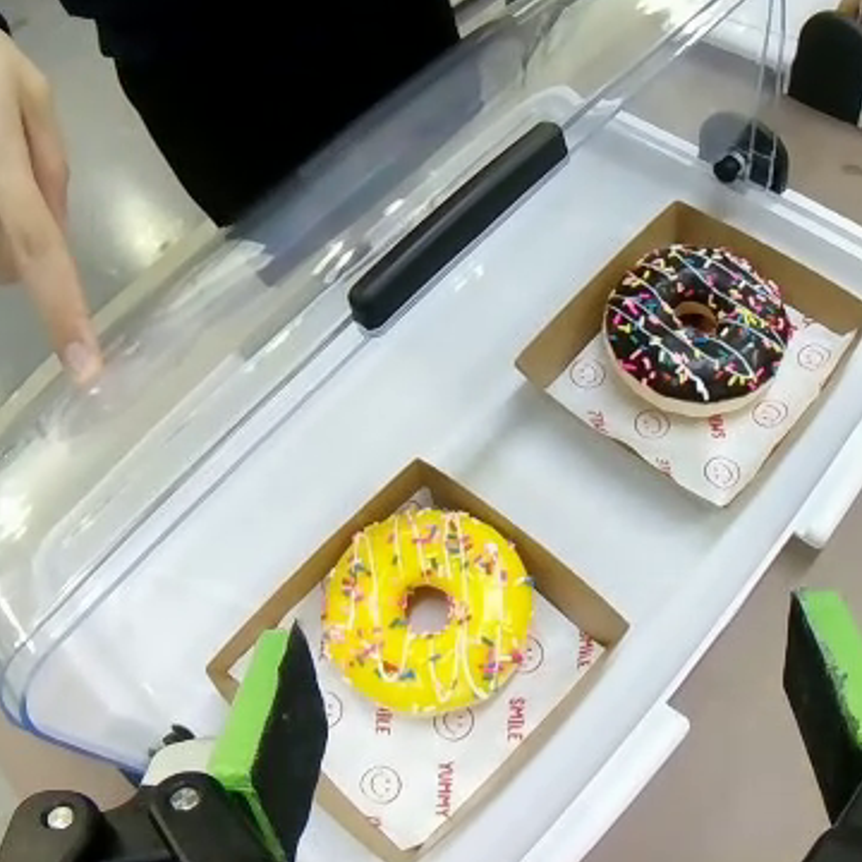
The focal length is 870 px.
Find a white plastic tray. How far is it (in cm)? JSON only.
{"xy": [432, 389], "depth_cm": 46.1}
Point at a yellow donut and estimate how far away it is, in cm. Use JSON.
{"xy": [417, 674], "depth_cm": 34.9}
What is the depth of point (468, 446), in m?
0.44
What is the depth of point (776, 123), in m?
0.56
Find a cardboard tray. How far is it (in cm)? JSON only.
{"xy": [561, 585], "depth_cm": 37.9}
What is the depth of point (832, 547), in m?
0.40
